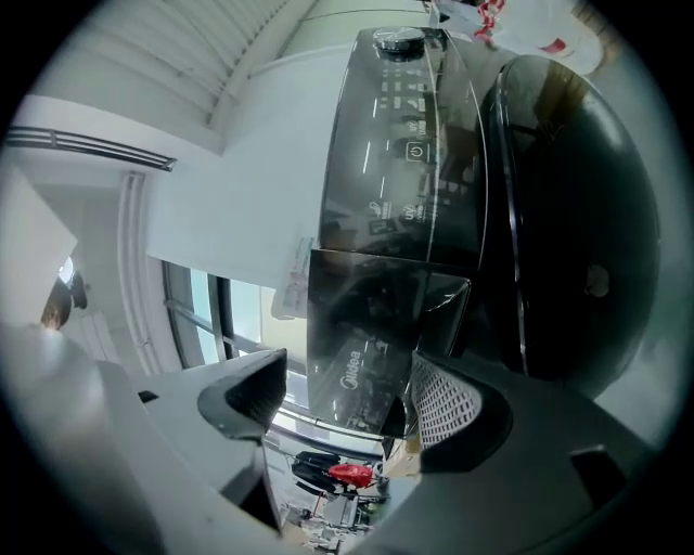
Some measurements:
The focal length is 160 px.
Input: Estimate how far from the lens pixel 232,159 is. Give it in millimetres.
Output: 1129mm
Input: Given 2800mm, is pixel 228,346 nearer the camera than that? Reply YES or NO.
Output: YES
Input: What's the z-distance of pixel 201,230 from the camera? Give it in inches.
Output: 51.0in
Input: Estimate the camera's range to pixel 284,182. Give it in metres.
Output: 1.065m
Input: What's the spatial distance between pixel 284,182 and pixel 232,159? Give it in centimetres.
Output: 69.1cm
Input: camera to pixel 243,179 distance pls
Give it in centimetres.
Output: 112.9cm
